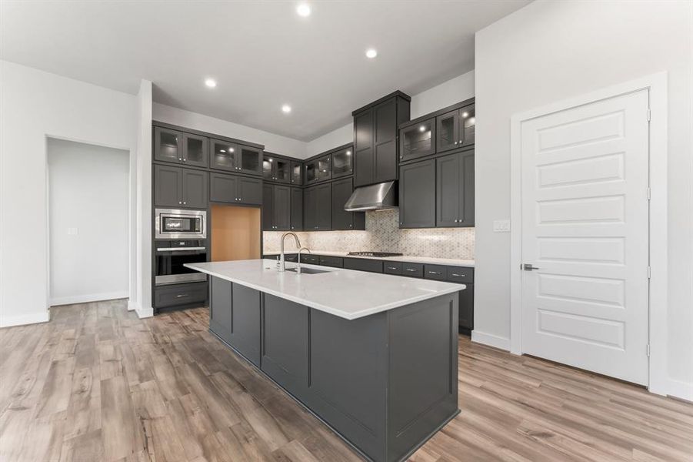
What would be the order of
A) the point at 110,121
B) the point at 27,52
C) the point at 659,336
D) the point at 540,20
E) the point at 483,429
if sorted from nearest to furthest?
the point at 483,429
the point at 659,336
the point at 540,20
the point at 27,52
the point at 110,121

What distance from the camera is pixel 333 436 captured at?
1.76 metres

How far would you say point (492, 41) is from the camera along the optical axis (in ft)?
10.4

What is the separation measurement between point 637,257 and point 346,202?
3.99 metres

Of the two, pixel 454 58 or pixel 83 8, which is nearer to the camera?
pixel 83 8

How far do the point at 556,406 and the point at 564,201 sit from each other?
1698 millimetres

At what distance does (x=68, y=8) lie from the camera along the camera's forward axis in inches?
114

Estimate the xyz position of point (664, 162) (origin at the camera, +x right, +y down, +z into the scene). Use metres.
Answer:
(2.38, -0.51, 2.21)

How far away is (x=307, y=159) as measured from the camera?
6.61m

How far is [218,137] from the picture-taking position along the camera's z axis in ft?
16.6

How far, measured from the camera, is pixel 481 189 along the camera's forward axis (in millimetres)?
3277

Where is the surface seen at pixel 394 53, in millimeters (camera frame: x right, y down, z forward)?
(583, -2169, 3615)

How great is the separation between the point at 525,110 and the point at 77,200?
267 inches

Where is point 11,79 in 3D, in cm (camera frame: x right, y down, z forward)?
(-440, -198, 388)

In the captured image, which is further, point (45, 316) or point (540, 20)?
point (45, 316)

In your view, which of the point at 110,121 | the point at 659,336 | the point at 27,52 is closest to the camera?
the point at 659,336

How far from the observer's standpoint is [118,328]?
3.80m

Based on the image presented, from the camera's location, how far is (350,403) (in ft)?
5.57

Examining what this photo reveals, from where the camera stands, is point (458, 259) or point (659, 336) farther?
point (458, 259)

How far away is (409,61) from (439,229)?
2.35 meters

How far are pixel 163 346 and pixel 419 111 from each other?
471cm

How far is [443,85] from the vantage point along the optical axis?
437cm

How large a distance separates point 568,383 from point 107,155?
7.23 m
